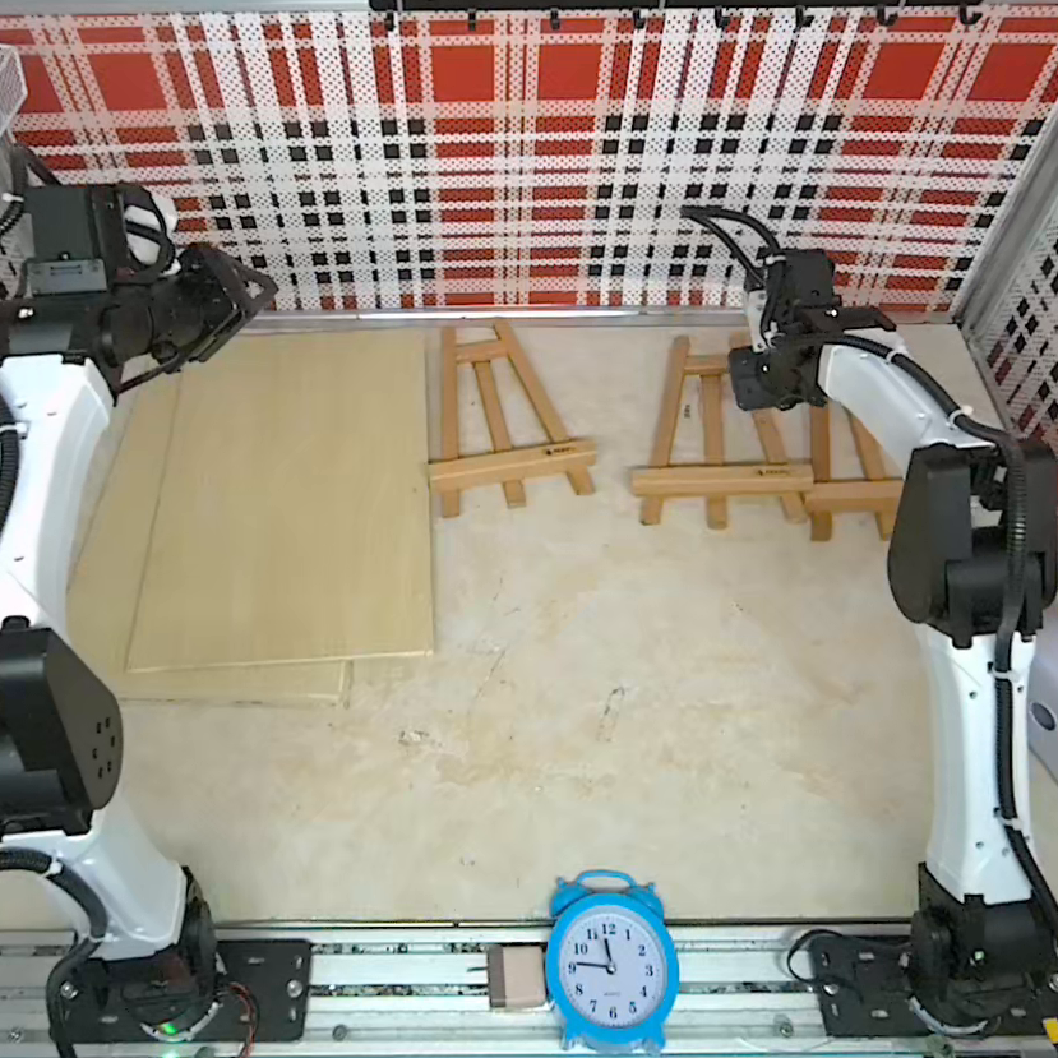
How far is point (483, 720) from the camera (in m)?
0.890
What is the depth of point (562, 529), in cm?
105.1
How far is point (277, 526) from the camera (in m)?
1.030
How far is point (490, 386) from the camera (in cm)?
116.1
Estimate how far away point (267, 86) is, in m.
1.017
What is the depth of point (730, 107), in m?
1.052
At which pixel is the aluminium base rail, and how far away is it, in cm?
(406, 1052), 72.4 cm
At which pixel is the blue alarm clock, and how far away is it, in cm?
(614, 953), 74.4 cm
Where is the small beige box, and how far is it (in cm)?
(516, 973), 74.2 cm
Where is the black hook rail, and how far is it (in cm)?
(550, 1), 90.1 cm
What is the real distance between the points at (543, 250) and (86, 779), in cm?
89.3
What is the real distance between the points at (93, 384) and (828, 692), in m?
0.731
